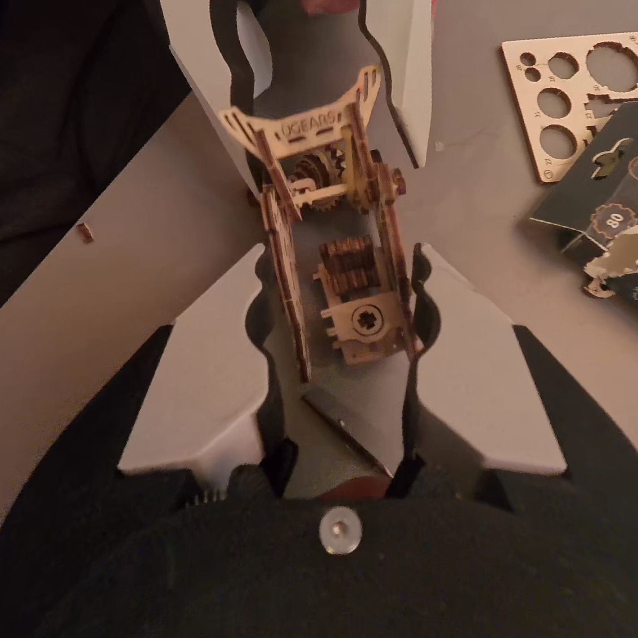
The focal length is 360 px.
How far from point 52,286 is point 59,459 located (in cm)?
13.7

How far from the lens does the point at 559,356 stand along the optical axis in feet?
0.554

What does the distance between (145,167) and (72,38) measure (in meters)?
0.085

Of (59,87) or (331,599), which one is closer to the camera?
(331,599)

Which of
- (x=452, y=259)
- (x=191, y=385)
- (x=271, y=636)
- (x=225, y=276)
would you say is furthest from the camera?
(x=452, y=259)

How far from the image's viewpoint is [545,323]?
0.171 meters

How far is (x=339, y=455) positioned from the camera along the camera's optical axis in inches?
6.50

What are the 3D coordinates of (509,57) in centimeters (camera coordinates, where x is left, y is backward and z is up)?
(-11.0, -18.4, 15.0)

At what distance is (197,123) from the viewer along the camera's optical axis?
0.184 meters

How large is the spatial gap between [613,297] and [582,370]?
42 millimetres

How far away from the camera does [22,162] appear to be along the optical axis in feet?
0.597

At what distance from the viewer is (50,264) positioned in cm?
17.6

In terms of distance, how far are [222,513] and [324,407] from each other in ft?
0.374

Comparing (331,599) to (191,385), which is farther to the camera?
(191,385)

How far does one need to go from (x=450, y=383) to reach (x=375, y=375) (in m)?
0.094

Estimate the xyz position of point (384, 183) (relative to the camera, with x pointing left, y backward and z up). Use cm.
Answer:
(-2.4, -12.1, 4.8)

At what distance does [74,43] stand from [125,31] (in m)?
0.027

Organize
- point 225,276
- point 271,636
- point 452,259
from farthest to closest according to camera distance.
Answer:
point 452,259 → point 225,276 → point 271,636

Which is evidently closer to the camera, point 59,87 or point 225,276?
point 225,276

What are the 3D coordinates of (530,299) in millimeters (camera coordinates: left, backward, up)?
(-106, -172, 11)

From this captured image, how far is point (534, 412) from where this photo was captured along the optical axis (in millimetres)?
69

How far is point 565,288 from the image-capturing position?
17.2 cm

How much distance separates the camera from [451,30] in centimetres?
19.1
